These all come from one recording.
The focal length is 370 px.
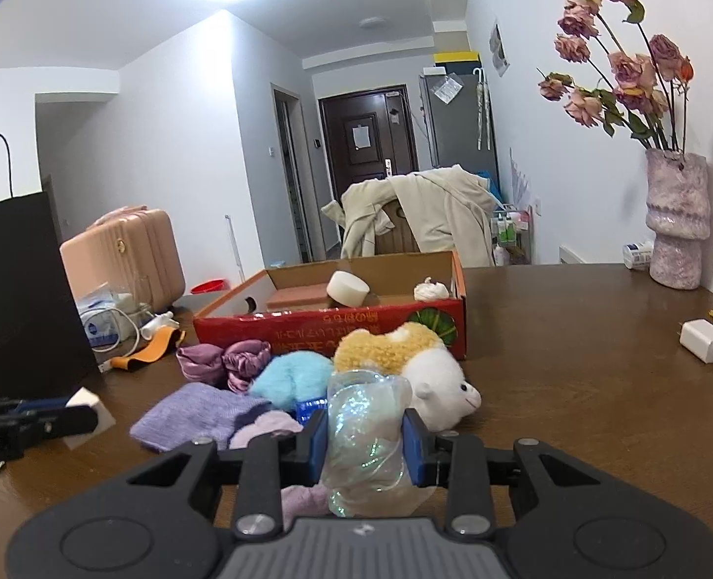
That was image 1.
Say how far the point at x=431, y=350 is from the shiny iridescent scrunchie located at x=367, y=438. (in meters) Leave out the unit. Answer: 0.20
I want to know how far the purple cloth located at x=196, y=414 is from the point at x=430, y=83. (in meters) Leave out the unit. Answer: 3.15
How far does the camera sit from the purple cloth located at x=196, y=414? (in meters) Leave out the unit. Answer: 0.28
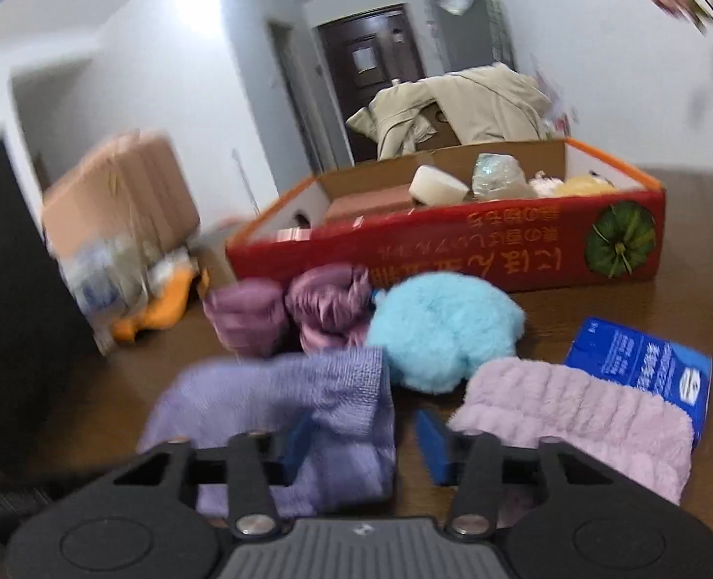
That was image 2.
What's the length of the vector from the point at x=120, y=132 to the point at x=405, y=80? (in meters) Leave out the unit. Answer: 3.28
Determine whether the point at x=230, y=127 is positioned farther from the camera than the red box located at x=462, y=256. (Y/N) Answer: Y
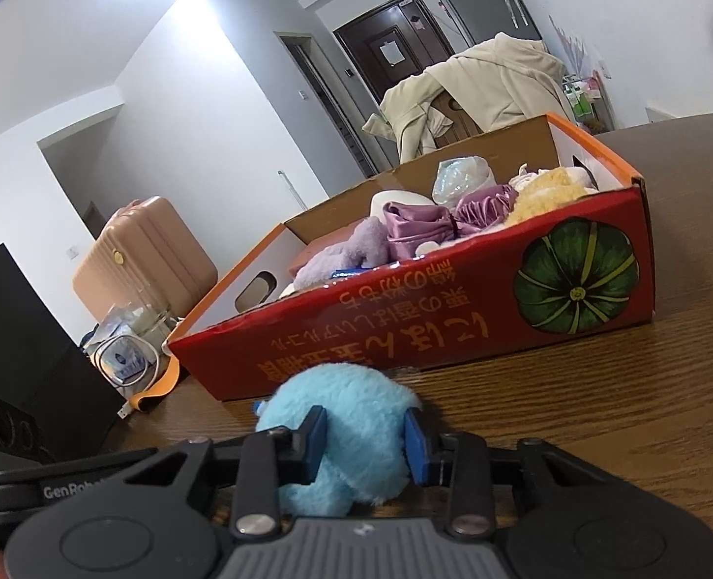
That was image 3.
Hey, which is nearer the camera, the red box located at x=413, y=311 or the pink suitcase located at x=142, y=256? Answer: red box
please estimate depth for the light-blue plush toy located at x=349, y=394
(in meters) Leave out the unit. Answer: 0.14
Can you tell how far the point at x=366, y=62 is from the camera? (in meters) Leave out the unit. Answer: 4.01
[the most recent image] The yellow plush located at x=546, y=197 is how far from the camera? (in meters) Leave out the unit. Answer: 0.17
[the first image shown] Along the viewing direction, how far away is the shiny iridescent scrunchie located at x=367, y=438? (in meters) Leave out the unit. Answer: 0.12
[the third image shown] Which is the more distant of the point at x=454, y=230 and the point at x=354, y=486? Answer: point at x=454, y=230
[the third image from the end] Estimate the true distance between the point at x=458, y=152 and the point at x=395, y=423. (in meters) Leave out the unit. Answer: 3.14
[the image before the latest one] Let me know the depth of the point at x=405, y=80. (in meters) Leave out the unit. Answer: 4.04
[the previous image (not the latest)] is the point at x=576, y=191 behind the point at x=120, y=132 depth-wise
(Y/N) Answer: N
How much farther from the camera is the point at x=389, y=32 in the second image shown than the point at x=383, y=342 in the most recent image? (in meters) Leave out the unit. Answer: 3.53
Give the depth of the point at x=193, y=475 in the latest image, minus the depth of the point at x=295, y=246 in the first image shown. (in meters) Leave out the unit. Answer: -3.73
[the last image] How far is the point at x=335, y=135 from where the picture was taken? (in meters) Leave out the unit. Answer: 3.26
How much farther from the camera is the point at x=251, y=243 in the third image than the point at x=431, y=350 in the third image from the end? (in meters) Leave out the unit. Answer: 3.02
